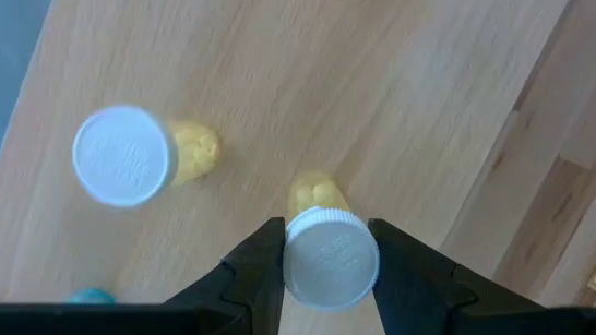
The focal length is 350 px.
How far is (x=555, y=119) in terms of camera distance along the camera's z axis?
279mm

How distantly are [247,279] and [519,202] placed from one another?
29.2 cm

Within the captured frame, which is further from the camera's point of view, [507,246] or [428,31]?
[507,246]

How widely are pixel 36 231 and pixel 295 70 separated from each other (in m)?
0.135

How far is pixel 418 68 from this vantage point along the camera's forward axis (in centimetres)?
14.0

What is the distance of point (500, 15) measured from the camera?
0.138 metres

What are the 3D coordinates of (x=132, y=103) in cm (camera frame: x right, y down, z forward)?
(-6.7, -2.6, 14.5)

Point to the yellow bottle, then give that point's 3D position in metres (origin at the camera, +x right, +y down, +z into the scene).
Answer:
[325,253], at (0.007, 0.021, 0.087)

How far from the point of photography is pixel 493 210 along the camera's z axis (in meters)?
0.289

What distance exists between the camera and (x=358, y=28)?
0.138m

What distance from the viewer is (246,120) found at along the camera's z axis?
0.145 metres

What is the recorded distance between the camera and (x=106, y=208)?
0.152 metres

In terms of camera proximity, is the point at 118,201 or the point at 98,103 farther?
the point at 98,103

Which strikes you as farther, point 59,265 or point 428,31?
point 59,265

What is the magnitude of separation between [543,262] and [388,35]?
0.865 feet

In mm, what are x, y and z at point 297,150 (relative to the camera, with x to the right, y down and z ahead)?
(0, -7, 145)

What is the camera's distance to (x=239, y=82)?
0.143m

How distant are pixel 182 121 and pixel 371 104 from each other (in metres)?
0.076
